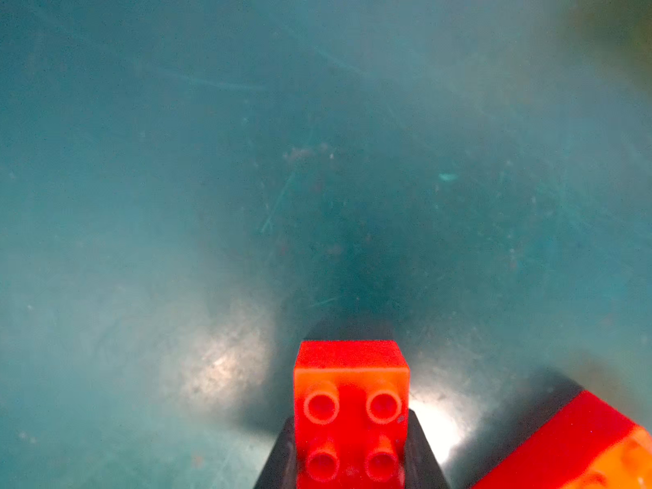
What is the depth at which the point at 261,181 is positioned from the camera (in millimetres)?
91

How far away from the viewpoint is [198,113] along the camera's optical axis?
9.0 centimetres

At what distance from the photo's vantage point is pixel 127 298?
0.096 meters

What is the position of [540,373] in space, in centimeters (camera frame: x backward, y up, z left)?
(-9.1, -4.3, -7.7)

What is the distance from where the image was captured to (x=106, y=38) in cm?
8.9

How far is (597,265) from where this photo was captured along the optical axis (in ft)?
0.284

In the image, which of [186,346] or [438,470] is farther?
[186,346]

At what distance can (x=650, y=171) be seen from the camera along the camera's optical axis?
83 mm

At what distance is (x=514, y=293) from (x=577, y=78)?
0.212 feet

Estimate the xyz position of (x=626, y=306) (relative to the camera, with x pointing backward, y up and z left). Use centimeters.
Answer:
(-8.7, -2.0, -10.4)

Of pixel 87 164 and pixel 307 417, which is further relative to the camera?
pixel 87 164

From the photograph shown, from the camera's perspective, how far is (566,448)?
8.1cm

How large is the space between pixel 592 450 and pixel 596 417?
0.035ft

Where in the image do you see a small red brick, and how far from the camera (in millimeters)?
(351, 415), 73 millimeters

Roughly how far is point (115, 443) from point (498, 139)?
167 mm

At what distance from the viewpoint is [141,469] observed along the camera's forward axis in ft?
0.337

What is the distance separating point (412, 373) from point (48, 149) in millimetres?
137
